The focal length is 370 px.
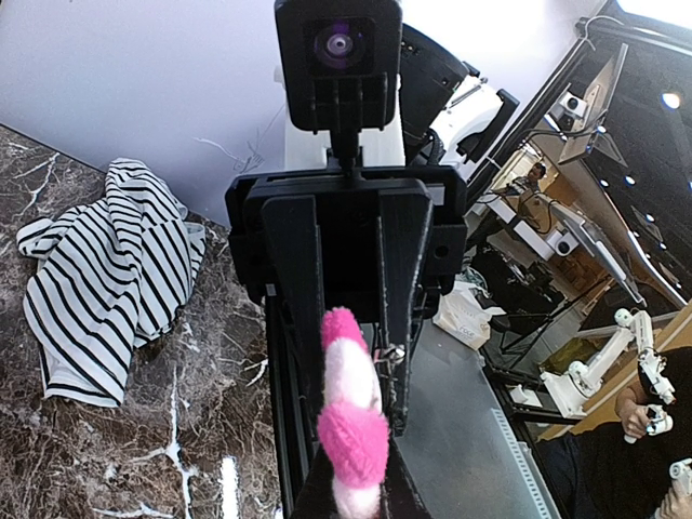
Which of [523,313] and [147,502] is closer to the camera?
[147,502]

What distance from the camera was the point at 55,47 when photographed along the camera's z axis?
16.93 inches

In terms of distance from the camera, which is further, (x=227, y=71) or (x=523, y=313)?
(x=523, y=313)

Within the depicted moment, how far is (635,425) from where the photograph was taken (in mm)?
666

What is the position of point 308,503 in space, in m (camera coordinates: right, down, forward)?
(-0.007, 0.049, 0.062)

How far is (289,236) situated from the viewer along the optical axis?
123 millimetres

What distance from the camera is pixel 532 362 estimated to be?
3.497 meters

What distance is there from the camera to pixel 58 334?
0.284 metres

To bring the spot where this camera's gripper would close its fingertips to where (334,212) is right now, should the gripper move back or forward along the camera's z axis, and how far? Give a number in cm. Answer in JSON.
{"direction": "forward", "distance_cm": 4.8}

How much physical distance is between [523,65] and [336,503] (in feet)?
2.532

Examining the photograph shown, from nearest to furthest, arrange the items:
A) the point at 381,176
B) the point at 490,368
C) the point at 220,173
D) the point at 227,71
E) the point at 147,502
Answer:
the point at 381,176
the point at 147,502
the point at 227,71
the point at 220,173
the point at 490,368

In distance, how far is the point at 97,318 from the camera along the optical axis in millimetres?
321

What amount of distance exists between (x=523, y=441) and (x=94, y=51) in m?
1.103

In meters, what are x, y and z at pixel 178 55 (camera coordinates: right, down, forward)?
(-0.264, -0.325, 0.500)

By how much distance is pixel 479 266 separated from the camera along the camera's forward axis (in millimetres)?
3882

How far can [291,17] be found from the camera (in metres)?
0.087

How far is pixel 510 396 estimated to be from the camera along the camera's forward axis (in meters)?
0.784

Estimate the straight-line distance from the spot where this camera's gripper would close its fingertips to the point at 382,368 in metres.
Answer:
0.026

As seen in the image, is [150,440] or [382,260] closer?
[382,260]

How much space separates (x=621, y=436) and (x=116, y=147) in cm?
137.8

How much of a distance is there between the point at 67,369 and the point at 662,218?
580.9cm

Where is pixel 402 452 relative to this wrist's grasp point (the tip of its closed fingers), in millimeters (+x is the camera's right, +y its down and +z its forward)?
(80, 215, 366)

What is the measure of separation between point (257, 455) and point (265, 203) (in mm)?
312

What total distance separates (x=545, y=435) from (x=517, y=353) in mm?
2827

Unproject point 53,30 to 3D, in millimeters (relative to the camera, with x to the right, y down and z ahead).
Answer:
(-491, -383, 412)

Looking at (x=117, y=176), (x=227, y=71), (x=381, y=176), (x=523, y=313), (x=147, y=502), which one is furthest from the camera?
(x=523, y=313)

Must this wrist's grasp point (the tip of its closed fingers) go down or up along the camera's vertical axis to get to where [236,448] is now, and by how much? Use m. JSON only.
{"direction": "down", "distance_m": 0.140}
